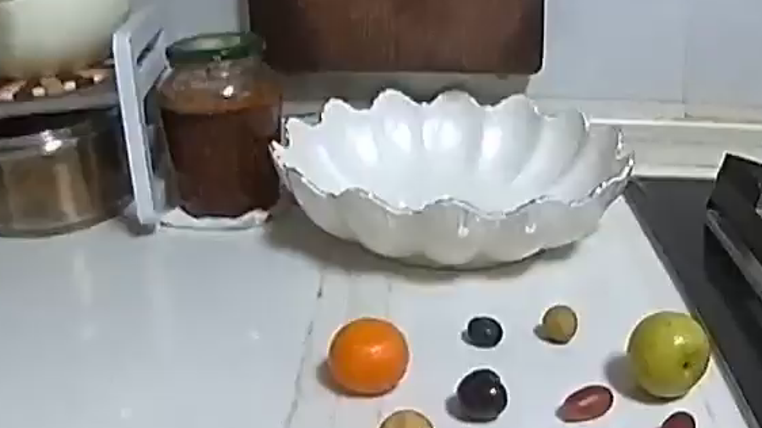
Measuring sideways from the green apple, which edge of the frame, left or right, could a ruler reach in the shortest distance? Right
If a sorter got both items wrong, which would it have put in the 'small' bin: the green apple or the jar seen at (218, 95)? The jar
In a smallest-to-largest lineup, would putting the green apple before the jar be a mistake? No
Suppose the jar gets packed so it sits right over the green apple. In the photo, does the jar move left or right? Right
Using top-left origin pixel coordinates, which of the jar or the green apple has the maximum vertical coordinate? The green apple
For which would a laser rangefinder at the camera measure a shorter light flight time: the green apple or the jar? The green apple
